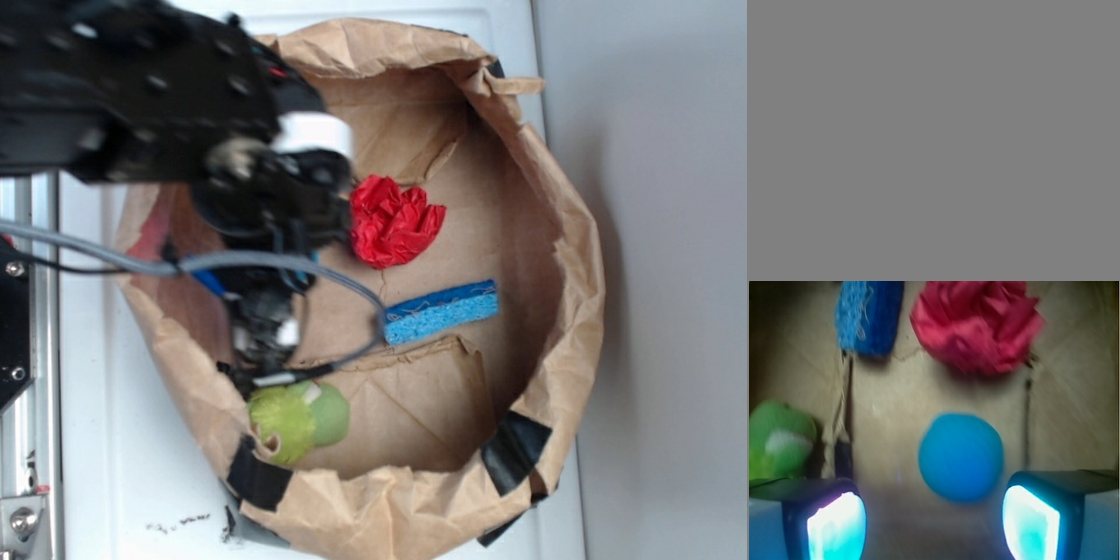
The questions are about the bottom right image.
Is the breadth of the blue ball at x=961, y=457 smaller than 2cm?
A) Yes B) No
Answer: B
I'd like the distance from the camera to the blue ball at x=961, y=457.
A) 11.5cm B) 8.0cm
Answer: B
